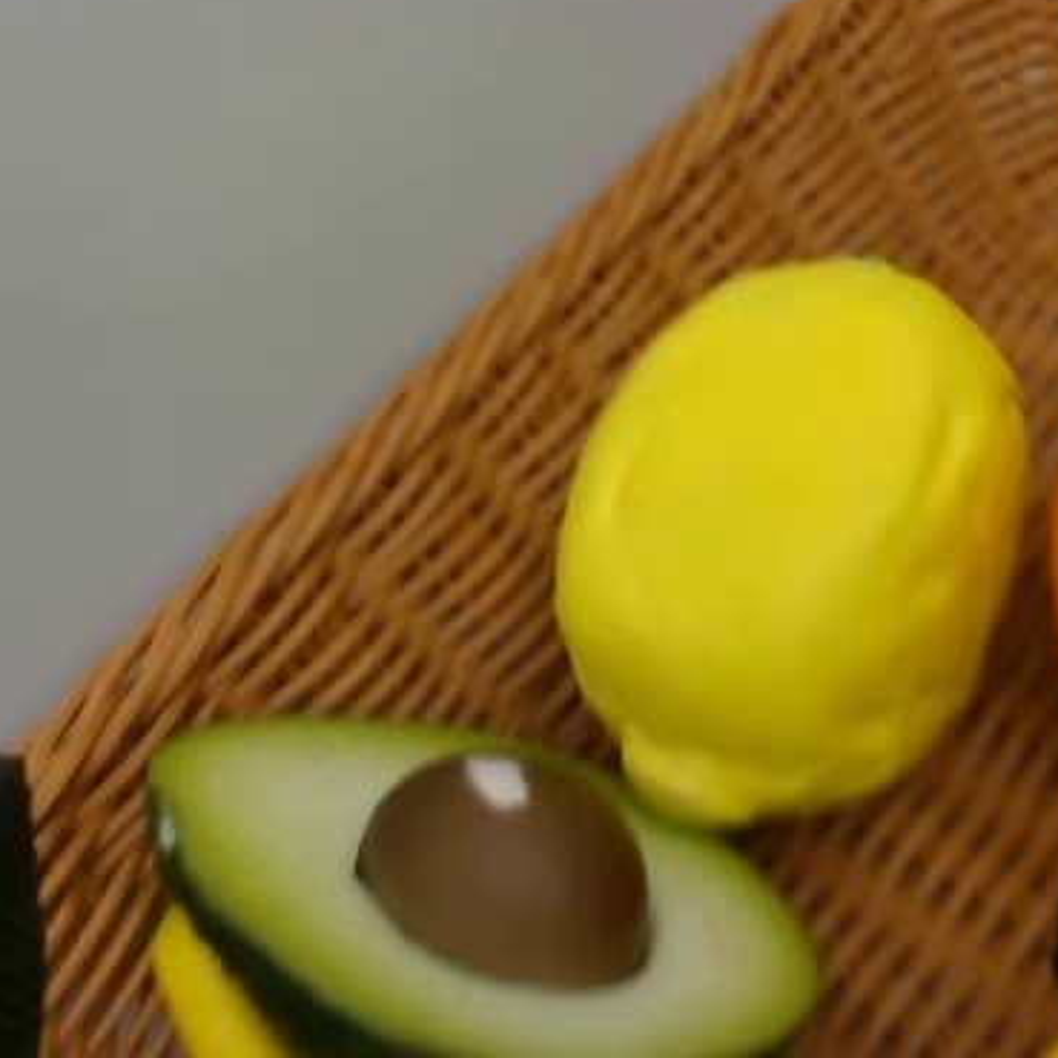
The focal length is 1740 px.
> the move from the lemon seen at (798, 500) to the halved avocado seen at (262, 807) in camera left/right, up/down, forward/back?
left 0.068 meters, down 0.038 meters and back 0.000 meters
> The lemon wider than 0.1 meters?
no
